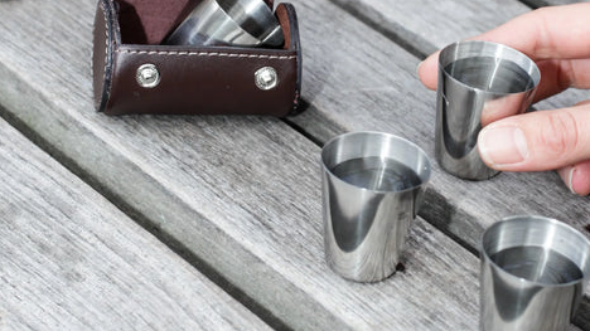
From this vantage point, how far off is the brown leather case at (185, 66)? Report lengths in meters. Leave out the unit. 0.658
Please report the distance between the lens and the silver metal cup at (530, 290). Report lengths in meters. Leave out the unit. 0.564
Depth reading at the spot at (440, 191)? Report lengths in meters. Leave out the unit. 0.661
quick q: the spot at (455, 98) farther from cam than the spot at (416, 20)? No
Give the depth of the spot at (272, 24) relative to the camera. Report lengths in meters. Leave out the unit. 0.686
